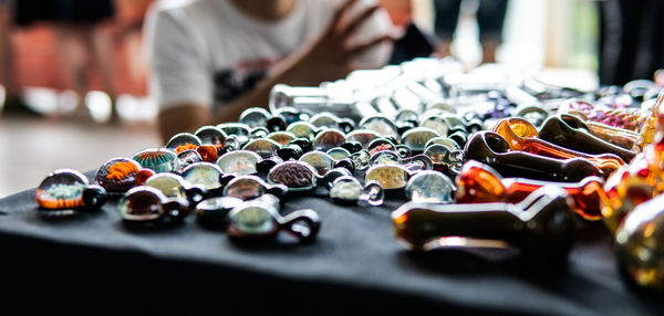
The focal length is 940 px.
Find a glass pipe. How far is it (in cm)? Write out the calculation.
Location: (489, 224)
Edges: (394, 227), (573, 224)
Size in pixels = sqrt((573 - 394)**2 + (227 - 224)**2) = 179 px
True size ~ 9.8 cm
Distance from the camera = focal length * true size / size in pixels = 940 * 9.8 / 179 = 51.5 cm
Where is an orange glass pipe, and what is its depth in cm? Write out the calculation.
Location: (520, 188)
Edges: (456, 181), (601, 198)
Size in pixels = sqrt((601 - 456)**2 + (198 - 181)**2) = 146 px
True size ~ 8.7 cm
Distance from the camera = focal length * true size / size in pixels = 940 * 8.7 / 146 = 56.0 cm
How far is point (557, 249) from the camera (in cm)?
50.4
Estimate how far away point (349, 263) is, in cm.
51.5
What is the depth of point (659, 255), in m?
0.471
